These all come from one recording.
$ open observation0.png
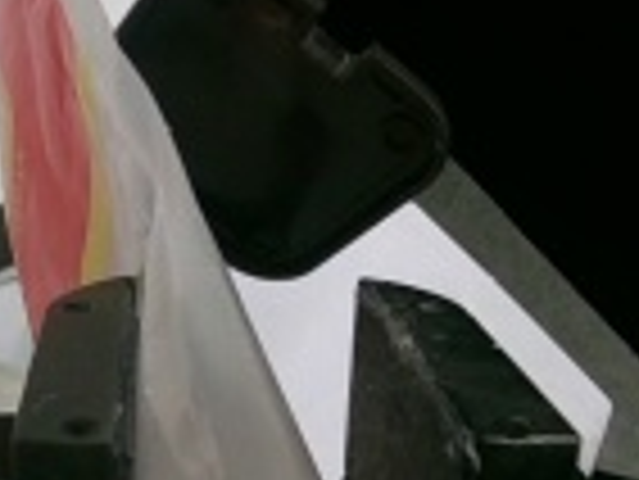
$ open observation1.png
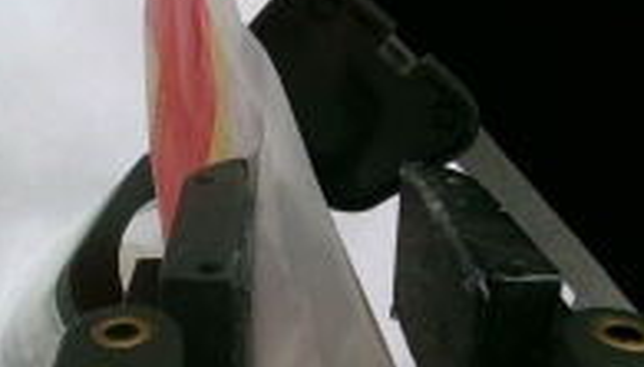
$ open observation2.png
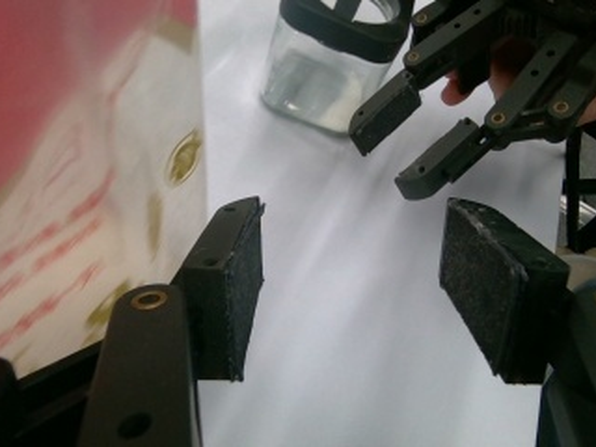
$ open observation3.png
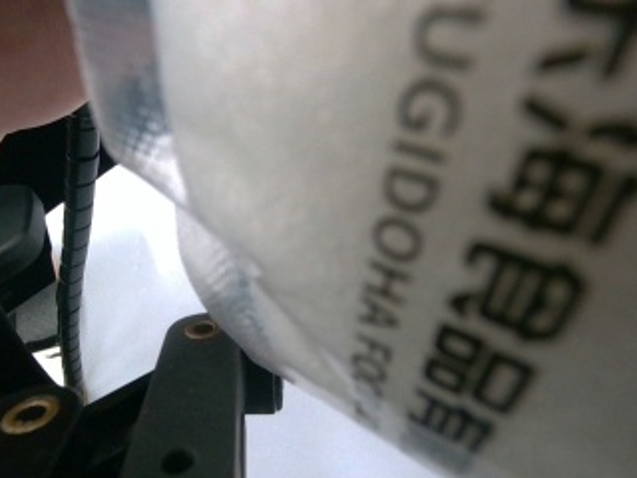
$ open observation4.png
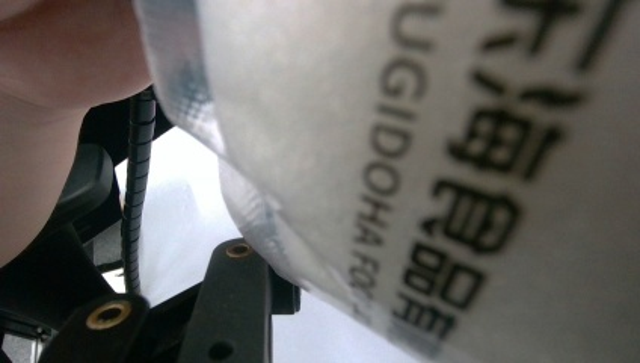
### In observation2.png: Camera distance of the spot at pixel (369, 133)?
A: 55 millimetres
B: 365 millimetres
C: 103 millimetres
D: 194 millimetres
D

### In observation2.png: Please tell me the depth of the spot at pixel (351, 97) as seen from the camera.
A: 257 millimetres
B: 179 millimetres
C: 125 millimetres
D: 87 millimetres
A

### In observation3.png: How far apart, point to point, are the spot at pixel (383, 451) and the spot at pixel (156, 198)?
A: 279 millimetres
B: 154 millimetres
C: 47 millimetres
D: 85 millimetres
A

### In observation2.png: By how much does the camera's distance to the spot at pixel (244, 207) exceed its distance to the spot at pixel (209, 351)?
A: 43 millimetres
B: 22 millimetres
B

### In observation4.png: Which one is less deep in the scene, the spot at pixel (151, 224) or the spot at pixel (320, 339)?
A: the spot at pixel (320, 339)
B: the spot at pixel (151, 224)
A

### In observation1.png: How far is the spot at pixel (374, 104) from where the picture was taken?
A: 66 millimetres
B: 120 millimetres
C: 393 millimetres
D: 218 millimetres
D

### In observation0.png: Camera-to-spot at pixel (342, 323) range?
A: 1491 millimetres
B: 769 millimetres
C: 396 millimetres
C

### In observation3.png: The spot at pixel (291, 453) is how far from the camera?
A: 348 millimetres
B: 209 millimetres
B

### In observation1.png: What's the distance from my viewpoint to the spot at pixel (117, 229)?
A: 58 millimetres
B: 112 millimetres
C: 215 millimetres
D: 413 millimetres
C

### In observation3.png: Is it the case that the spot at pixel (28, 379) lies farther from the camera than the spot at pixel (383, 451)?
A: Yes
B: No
A

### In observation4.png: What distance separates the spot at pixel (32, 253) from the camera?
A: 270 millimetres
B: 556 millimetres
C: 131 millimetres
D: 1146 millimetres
A

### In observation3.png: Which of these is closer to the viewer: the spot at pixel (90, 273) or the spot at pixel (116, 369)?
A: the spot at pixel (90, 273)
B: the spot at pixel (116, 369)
B

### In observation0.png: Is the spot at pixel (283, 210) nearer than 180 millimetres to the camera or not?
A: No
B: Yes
A

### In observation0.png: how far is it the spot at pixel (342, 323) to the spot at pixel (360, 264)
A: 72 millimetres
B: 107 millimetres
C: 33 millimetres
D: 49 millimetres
C

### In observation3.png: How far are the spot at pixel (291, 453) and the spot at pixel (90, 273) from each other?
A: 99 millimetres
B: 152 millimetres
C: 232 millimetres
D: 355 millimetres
C

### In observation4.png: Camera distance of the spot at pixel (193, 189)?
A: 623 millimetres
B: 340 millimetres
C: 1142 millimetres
B

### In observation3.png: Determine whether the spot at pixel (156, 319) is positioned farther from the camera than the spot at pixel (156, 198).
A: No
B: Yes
A

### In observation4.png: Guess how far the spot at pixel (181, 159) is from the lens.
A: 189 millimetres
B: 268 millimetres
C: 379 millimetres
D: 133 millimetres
C

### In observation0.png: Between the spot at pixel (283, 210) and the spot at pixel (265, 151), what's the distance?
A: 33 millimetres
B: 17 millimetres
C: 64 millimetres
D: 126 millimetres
B

